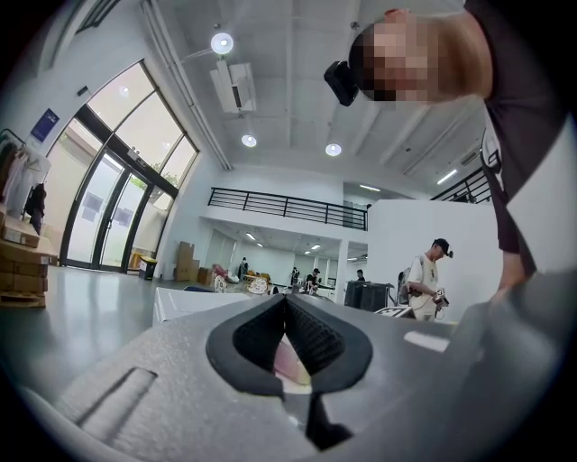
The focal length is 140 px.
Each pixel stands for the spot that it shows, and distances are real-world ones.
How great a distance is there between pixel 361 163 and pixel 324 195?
7.360ft

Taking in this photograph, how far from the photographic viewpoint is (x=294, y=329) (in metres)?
0.088

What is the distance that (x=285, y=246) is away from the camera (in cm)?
591.9

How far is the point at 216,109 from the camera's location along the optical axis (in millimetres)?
3333

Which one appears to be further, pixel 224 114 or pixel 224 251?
pixel 224 251

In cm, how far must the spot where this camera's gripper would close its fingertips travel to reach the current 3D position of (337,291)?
467.8

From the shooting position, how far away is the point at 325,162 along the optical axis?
4910 millimetres

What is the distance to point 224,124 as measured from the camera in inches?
156.91

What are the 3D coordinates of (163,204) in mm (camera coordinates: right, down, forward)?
(-3465, -707, 3027)

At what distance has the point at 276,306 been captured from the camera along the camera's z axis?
9.1 centimetres

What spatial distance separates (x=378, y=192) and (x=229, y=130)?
6.353 metres

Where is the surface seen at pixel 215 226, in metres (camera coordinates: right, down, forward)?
(-2.931, -0.105, 5.251)

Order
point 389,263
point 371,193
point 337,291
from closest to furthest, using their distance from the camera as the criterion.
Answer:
point 389,263 → point 337,291 → point 371,193

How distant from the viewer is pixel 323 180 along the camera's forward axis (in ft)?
15.852

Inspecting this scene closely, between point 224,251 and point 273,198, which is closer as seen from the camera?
point 273,198

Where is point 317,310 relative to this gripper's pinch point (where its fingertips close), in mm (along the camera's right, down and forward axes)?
(11, -3, -34)

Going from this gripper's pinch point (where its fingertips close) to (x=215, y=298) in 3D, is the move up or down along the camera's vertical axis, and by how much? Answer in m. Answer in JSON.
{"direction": "down", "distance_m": 0.258}

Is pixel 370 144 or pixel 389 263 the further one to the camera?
pixel 370 144

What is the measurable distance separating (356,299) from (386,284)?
0.855 meters

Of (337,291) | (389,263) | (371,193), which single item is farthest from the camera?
(371,193)

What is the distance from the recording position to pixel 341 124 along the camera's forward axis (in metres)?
3.674

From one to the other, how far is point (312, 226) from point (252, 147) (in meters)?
4.094

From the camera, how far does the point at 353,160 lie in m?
4.916

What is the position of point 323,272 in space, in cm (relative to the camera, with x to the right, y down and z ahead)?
(154.3, 185.6, 555.1)

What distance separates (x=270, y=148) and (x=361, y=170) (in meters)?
3.757

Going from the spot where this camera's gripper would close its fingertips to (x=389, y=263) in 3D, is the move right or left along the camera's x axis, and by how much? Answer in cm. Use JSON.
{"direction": "right", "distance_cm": 269.3}

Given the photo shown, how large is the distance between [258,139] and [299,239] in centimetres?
415.5
